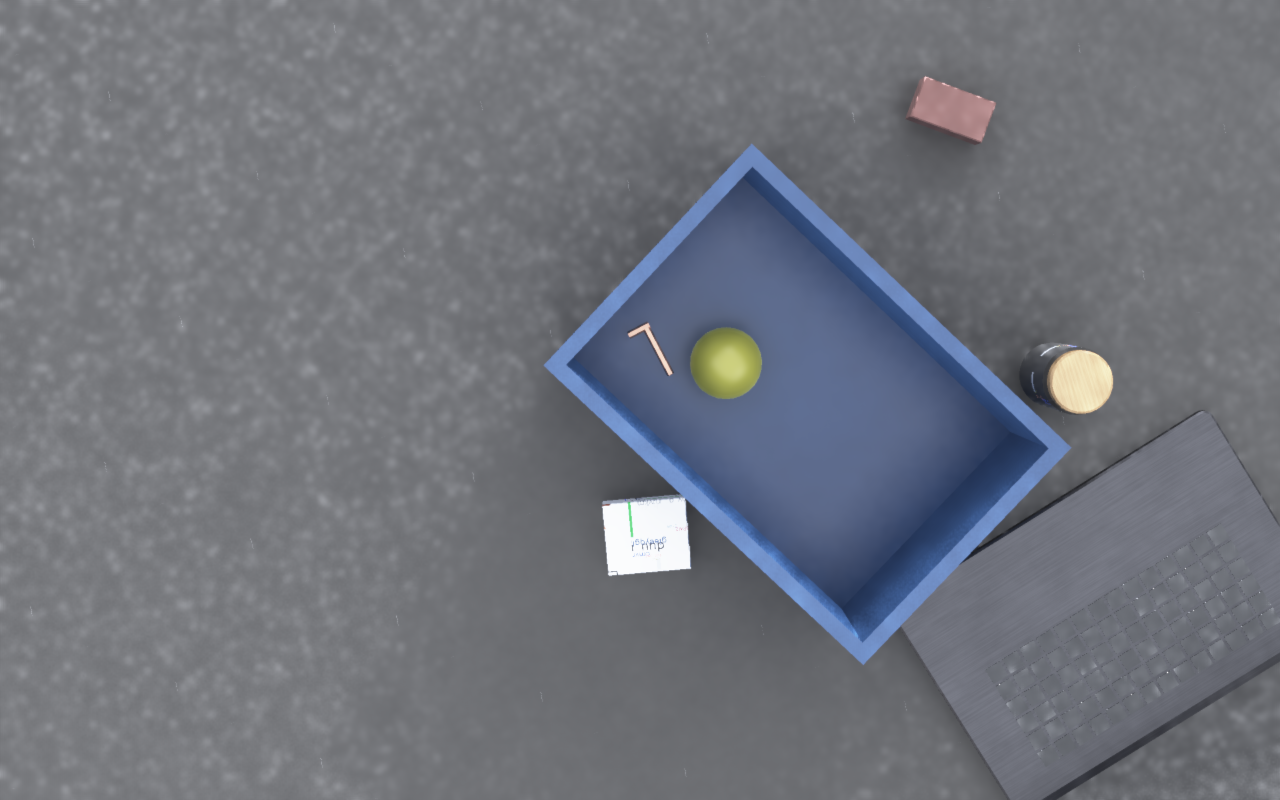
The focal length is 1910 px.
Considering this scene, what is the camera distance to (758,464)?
5.941 feet

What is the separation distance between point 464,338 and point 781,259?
309mm

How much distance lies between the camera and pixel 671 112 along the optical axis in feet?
5.876

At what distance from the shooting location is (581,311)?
180.3 cm

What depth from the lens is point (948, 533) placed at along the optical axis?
170.3cm

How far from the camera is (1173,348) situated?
1.808m

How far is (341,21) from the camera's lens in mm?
1784

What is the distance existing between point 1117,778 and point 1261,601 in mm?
217

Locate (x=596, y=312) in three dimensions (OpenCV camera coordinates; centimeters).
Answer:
(-3.7, -7.5, 163.4)

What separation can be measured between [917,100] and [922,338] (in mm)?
224

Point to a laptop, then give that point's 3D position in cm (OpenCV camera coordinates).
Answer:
(1122,634), at (45.9, 22.3, 181.3)

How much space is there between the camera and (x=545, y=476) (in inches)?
71.41

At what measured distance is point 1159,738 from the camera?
5.940 ft

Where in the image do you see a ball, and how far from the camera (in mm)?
(725,363), 1738 mm

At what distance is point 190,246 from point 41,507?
0.287 m

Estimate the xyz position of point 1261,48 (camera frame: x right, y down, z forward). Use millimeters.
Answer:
(584, -330, 1789)
